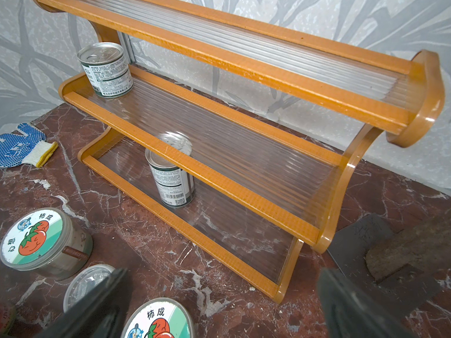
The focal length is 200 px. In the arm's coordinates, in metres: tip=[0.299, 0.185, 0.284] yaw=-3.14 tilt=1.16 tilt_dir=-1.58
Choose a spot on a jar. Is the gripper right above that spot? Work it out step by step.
Jar: pixel (47, 245)
Where the gripper would land: (221, 320)
Error right in the picture ≈ -0.252 m
Error up in the picture ≈ 0.072 m
Picture right, in the arm's axes = (cos(yaw), sin(yaw)) = (cos(-3.14), sin(-3.14)) = (-1.000, -0.002)
Picture up, in the arm's axes = (-sin(yaw), cos(yaw)) = (0.002, -1.000)
Move = error right × picture right + error up × picture up = -0.252 × (-1.000, -0.002) + 0.072 × (0.002, -1.000) = (0.252, -0.071) m
Target = tip + move = (0.299, 0.185) + (0.252, -0.071) = (0.551, 0.114) m
Length of the move = √(0.252² + (-0.071)²) = 0.262 m
Lined up (within 0.02 m)? 0.262 ≥ 0.02, so no
